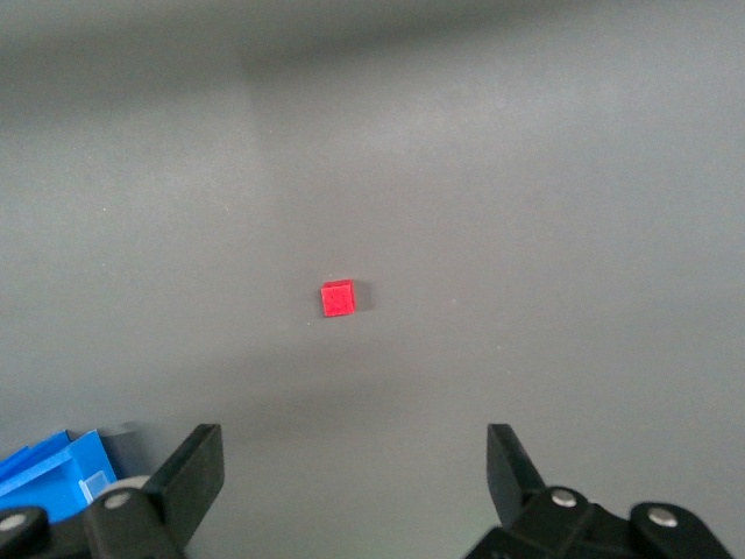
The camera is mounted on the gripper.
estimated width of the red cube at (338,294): 1.6 in
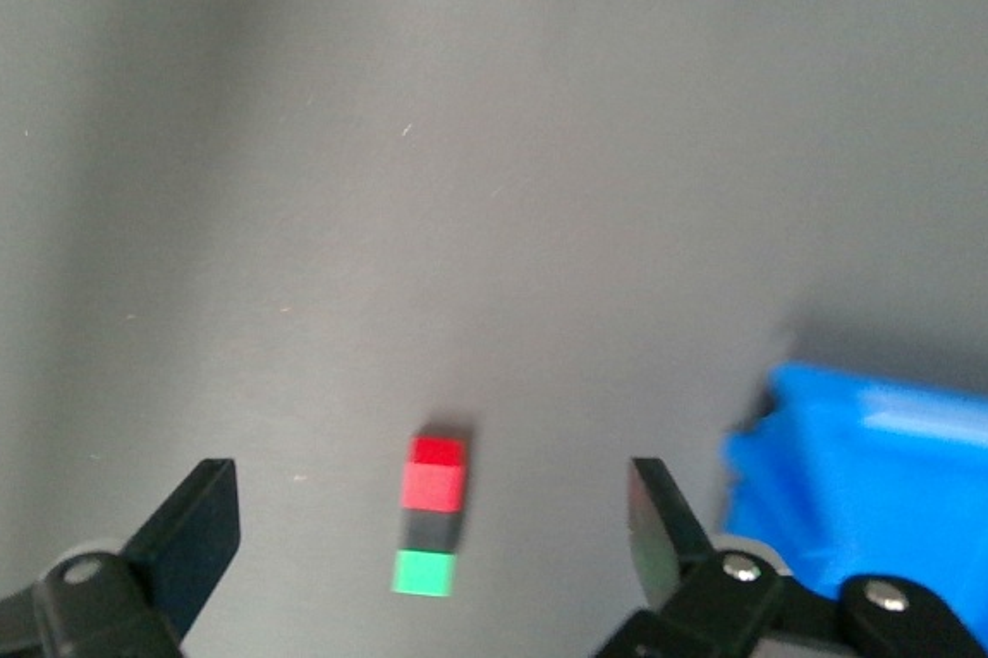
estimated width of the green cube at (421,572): 1.6 in
